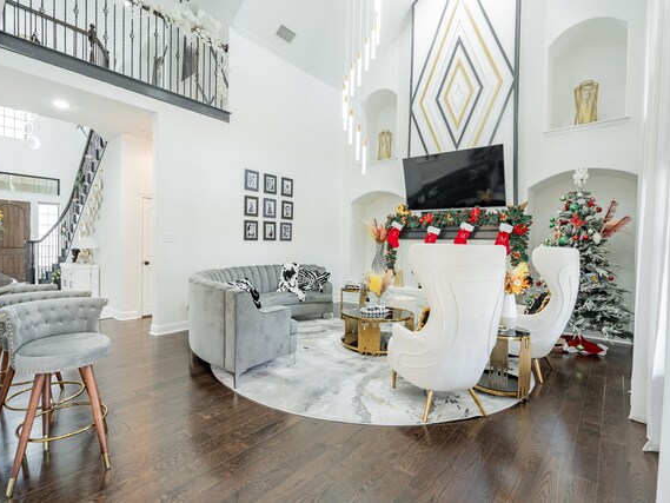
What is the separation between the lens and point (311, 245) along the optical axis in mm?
7546

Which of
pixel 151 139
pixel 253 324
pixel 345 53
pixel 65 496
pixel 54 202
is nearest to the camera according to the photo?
pixel 65 496

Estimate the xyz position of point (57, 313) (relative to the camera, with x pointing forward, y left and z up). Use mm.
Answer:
(2161, 1738, -390)

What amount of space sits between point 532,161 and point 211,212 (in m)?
5.17

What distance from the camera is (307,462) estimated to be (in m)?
2.12

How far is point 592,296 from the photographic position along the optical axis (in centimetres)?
469

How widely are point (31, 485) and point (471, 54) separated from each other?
7.61m

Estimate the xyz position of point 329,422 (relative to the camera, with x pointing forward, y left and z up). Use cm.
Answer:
(261, 5, -125)

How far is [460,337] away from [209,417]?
6.34 feet

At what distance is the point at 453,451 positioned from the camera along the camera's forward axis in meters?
2.28

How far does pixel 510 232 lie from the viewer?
550 cm

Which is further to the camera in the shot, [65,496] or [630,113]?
[630,113]

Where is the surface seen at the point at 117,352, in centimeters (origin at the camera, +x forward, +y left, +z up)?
(399, 250, -116)

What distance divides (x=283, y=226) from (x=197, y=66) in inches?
119

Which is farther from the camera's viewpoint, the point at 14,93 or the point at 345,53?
the point at 345,53

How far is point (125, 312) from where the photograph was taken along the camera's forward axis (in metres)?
5.62

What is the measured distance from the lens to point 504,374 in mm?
3221

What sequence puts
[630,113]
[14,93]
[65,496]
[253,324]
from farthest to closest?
[630,113] > [14,93] > [253,324] > [65,496]

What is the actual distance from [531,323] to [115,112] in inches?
227

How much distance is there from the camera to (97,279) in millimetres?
6054

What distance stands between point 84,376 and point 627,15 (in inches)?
290

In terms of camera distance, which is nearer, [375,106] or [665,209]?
[665,209]

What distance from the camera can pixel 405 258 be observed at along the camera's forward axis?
740 cm
